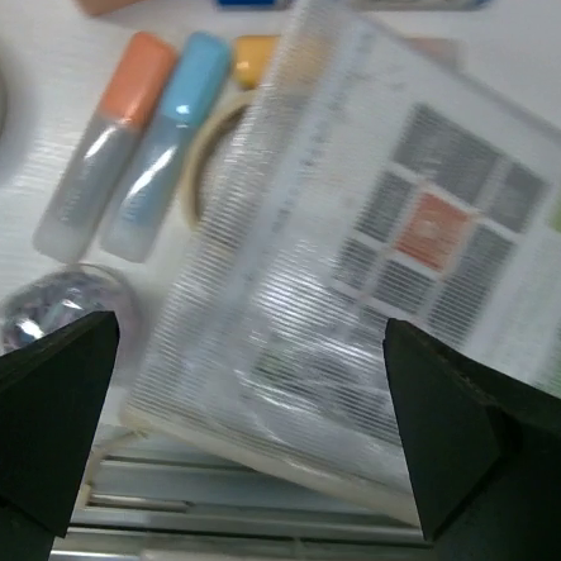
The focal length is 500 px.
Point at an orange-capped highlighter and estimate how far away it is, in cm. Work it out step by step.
Location: (105, 150)
Endpoints: (52, 256), (160, 40)
Size in the image = √((160 − 52)² + (256 − 40)²) = 241 px
Real size ≈ 11.9 cm
Depth = focal length × real size ÷ size in the image = 500 × 11.9 ÷ 241 = 24.7 cm
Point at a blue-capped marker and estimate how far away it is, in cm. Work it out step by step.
Location: (138, 207)
Endpoints: (118, 254), (214, 37)
Size in the image = √((214 − 118)² + (254 − 37)²) = 237 px
Real size ≈ 11.8 cm
Depth = focal length × real size ÷ size in the image = 500 × 11.8 ÷ 237 = 24.9 cm
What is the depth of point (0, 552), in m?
0.09
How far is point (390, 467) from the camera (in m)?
0.29
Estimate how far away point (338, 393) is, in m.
0.28
